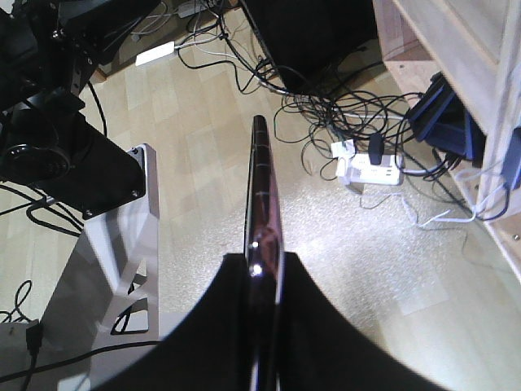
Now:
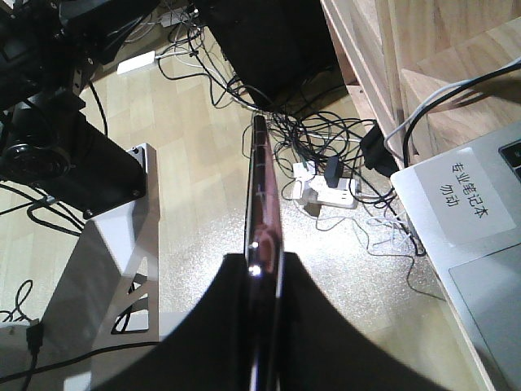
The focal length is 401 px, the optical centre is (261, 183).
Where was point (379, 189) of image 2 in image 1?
[425, 164]
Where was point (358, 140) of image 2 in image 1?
[398, 117]
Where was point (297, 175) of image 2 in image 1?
[336, 155]
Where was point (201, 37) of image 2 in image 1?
[221, 26]
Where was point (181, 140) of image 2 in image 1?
[208, 127]
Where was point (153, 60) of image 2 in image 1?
[172, 50]
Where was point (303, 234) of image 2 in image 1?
[345, 213]
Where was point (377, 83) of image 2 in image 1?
[472, 27]
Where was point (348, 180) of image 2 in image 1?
[393, 156]
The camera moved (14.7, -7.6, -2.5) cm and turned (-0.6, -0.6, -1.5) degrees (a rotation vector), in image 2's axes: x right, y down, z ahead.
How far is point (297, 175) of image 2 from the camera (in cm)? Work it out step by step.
Same point in image 1: (336, 155)
Lens distortion: small
Without the rotation = (336, 155) rotated by (0.6, 0.6, 1.5) degrees = (341, 153)
Disparity in x = 341 - 297 = 44 px
Pixels from centre = 341 - 261 = 80 px
Depth = (focal length × move right - pixels from centre × move ahead) / disparity = (401 × 14.7 - 80 × (-2.5)) / 44 = (5894.7 - (-200)) / 44 = 6094.7 / 44 = 138.5 cm
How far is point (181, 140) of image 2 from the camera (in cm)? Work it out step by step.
Same point in image 1: (208, 127)
Lens distortion: small
Without the rotation = (208, 127) rotated by (0.6, 0.6, 1.5) degrees = (214, 121)
Disparity in x = 214 - 181 = 33 px
Pixels from centre = 214 - 261 = -47 px
Depth = (focal length × move right - pixels from centre × move ahead) / disparity = (401 × 14.7 - (-47) × (-2.5)) / 33 = (5894.7 - 117.5) / 33 = 5777.2 / 33 = 175.1 cm
